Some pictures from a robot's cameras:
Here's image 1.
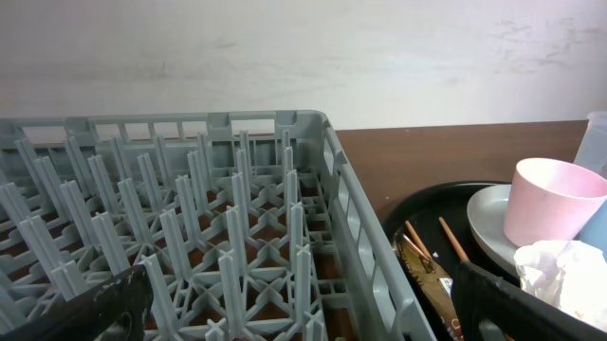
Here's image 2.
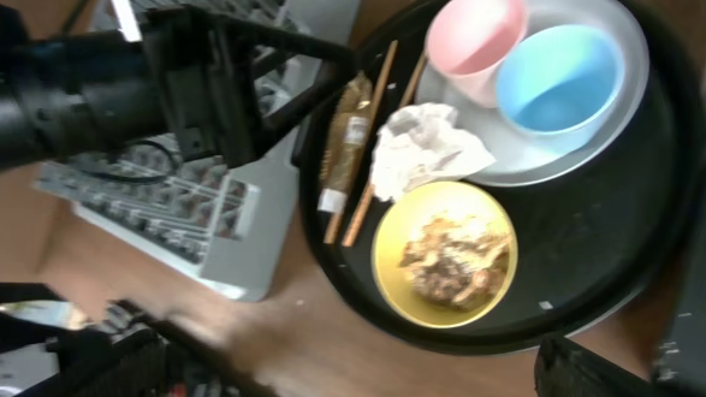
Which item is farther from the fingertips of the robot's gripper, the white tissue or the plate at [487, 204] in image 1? plate
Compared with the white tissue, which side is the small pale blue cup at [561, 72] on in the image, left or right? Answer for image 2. right
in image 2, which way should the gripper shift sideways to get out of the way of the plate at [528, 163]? left
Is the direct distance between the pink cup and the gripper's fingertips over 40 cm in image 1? Nope
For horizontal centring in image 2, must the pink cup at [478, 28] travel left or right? left
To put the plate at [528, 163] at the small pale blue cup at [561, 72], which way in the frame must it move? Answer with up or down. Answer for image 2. up
